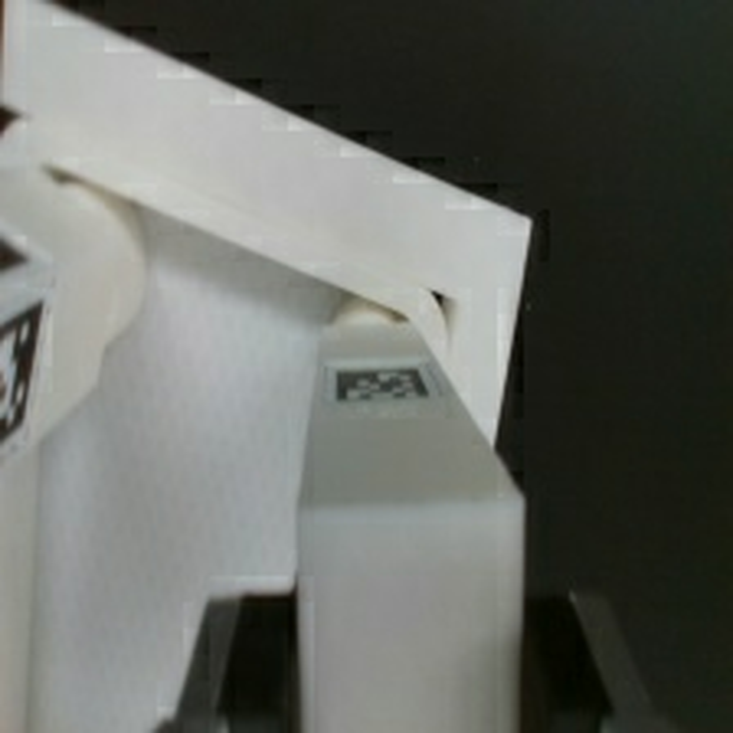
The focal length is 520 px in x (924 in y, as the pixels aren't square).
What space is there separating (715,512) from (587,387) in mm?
65

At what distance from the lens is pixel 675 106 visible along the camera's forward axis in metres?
0.195

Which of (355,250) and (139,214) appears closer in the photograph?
(355,250)

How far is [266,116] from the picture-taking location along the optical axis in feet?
0.543

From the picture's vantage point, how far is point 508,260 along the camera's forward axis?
0.174m

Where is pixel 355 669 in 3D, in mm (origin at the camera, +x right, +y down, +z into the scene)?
(-2, 24, 72)

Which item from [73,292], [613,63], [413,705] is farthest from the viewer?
[613,63]

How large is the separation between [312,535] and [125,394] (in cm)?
16.1

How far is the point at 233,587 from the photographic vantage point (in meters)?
0.216

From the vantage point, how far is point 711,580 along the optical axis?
22.1cm

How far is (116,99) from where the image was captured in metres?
0.164

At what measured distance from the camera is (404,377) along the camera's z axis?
0.113m

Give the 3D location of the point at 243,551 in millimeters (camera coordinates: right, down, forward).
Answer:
(-53, 44, 214)

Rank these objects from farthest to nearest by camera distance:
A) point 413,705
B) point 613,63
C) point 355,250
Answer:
point 613,63 > point 355,250 > point 413,705

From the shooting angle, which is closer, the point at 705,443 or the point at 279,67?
the point at 279,67

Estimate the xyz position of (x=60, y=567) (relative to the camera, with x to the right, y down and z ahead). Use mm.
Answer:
(-128, 48, 214)

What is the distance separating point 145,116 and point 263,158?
3.8 centimetres

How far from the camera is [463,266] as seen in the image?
0.173 metres

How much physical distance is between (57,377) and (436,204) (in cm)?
11.8

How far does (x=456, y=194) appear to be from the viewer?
170 millimetres

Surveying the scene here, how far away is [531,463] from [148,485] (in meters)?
0.156

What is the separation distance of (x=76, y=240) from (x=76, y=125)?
0.026 metres
